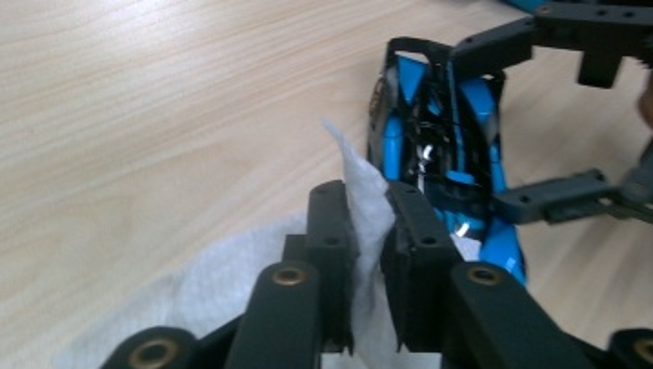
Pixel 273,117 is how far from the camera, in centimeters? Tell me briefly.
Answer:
About 20.7cm from the camera.
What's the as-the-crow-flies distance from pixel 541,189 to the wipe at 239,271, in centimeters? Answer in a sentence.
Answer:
It's about 12.2cm.
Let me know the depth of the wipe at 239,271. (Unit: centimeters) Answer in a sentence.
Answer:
It's about 15.0cm away.
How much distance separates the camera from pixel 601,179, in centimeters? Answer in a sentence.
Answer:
Pixel 601,179 sits about 15.0cm away.
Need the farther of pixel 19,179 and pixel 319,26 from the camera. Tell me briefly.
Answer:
Probably pixel 319,26.
